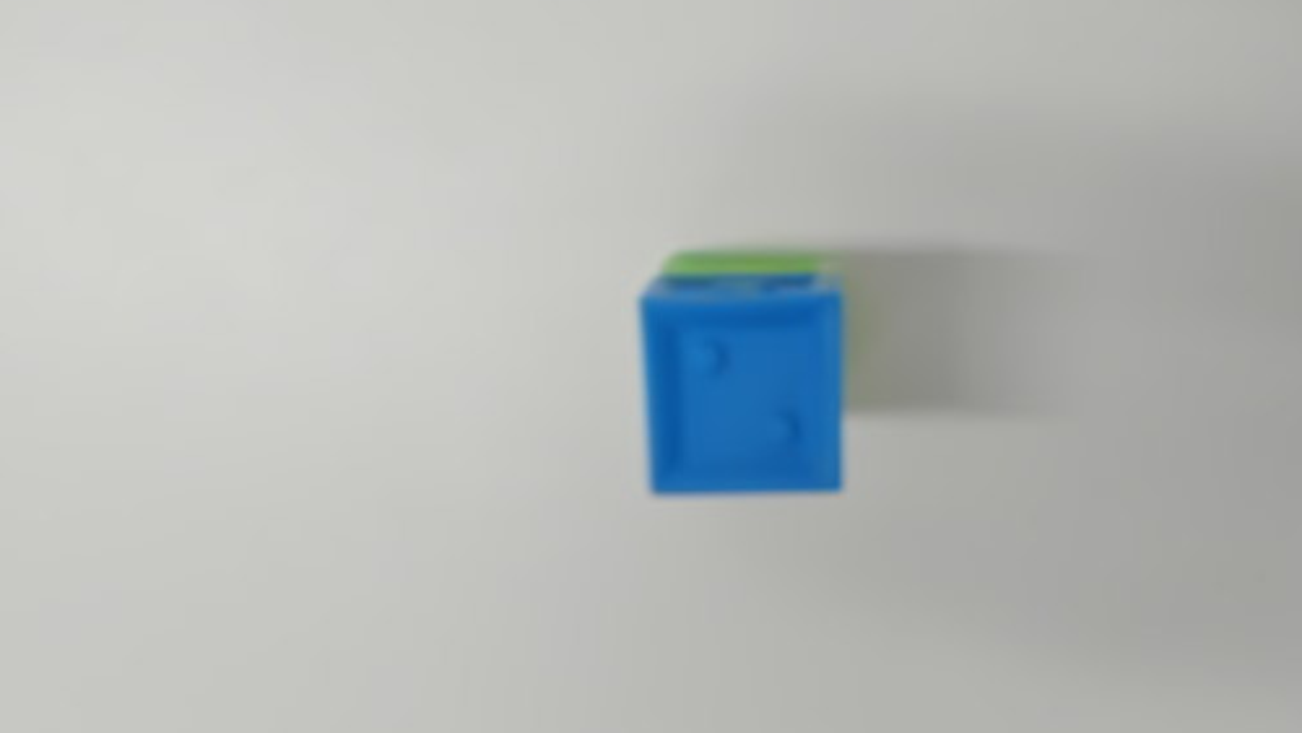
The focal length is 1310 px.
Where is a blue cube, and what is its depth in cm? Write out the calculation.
Location: (741, 352)
Edges: (649, 385), (841, 382)
Apparent size = sqrt((841 - 649)^2 + (385 - 382)^2) = 192 px
True size ≈ 5.1 cm
Distance = focal length * true size / apparent size = 1310 * 5.1 / 192 = 34.8 cm
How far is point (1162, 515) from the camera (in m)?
0.468
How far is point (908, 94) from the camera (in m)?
0.429
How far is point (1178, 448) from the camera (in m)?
0.461
